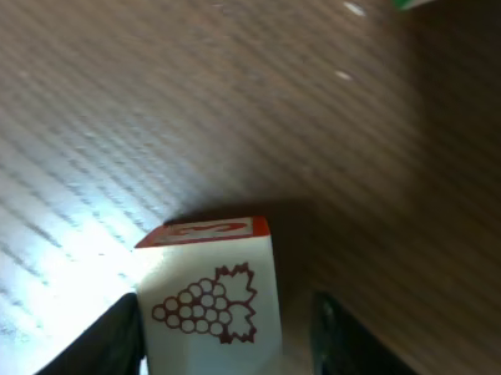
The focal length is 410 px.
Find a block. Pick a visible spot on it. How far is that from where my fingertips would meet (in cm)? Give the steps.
Where the fingertips would meet: at (218, 327), depth ~ 9.5 cm
Block: at (207, 294), depth ~ 8.4 cm
Forward = object depth - fingertip depth = 8.4 - 9.5 = -1.1 cm
Right of the fingertips ~ -0.2 cm
Down from the fingertips ~ -1.1 cm
Straight-line distance = sqrt(forward**2 + right**2 + down**2) = sqrt((-1.1)**2 + (-0.2)**2 + (-1.1)**2) = 1.6 cm
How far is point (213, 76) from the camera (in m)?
0.112
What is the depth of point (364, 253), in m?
0.111
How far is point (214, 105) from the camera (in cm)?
11.2
